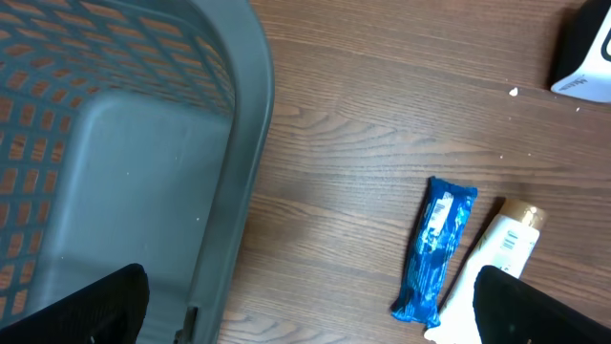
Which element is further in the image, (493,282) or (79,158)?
(79,158)

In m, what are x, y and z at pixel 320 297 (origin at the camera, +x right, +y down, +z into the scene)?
(0.018, 0.166, 0.414)

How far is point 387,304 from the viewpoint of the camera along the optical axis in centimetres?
41.3

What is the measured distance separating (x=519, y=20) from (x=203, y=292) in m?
0.507

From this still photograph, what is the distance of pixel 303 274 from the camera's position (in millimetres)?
414

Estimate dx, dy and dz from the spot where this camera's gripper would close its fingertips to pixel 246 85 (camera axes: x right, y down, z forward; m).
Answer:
(-0.025, -0.071, 0.037)

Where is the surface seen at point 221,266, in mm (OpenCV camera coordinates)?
(-36, 39, 131)

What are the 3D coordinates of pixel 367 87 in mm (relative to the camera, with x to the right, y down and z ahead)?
(81, -115, 415)

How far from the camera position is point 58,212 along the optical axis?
403mm

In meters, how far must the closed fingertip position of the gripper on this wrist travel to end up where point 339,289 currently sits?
0.343

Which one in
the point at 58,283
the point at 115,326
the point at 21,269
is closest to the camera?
the point at 115,326

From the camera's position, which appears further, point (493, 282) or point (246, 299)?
point (246, 299)

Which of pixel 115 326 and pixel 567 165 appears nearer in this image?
pixel 115 326

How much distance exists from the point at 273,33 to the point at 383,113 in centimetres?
18.2

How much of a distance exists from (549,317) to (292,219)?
0.358 metres

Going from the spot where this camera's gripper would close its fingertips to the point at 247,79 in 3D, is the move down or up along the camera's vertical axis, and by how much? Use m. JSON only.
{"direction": "up", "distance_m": 0.073}

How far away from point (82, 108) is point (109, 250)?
7.44 inches

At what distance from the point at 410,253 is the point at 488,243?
0.317 feet

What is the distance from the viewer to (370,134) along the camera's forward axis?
415mm

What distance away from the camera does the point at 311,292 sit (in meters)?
0.414

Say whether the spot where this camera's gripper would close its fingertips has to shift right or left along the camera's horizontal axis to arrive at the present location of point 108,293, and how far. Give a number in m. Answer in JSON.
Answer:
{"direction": "left", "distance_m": 0.049}

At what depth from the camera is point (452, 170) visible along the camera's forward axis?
0.414 m

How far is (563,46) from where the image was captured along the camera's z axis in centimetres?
40.9

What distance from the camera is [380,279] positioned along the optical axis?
0.413m

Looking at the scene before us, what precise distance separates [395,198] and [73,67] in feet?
1.310

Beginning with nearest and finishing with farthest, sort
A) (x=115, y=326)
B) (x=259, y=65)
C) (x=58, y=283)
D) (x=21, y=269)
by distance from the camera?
(x=115, y=326), (x=259, y=65), (x=21, y=269), (x=58, y=283)

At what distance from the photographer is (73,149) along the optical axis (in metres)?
0.400
